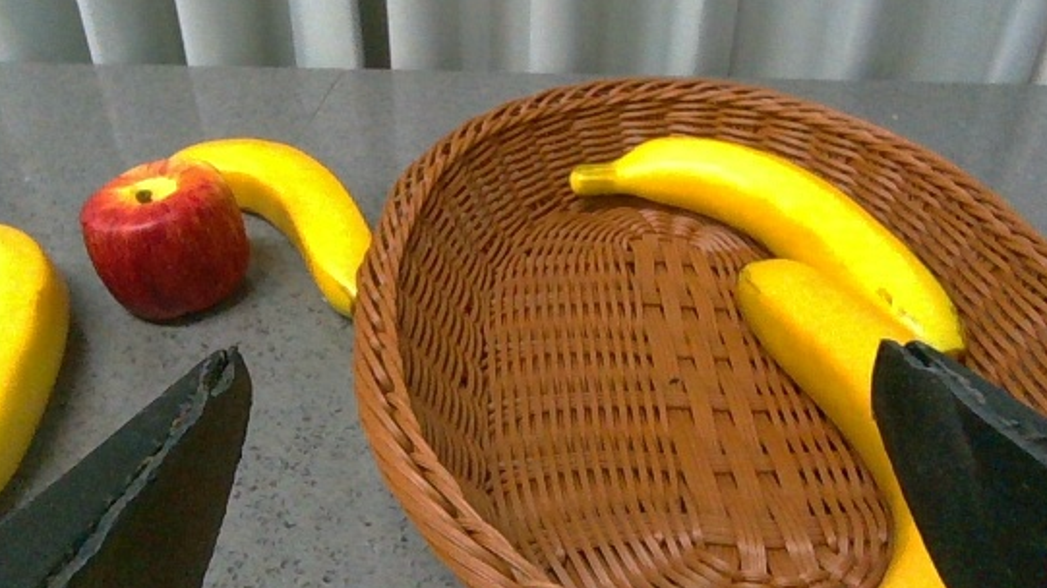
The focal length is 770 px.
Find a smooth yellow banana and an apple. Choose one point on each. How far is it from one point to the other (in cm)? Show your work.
Smooth yellow banana: pixel (742, 186), depth ≈ 36.6 cm
Apple: pixel (161, 225), depth ≈ 32.4 cm
Offset across the image ≈ 26.0 cm
Depth offset = 36.6 - 32.4 = 4.2 cm
Total distance = sqrt(offset across the image^2 + depth offset^2) = sqrt(26.0^2 + 4.2^2) = 26.3 cm
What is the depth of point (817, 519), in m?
0.244
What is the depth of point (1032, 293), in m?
0.276
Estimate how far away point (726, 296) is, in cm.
34.4
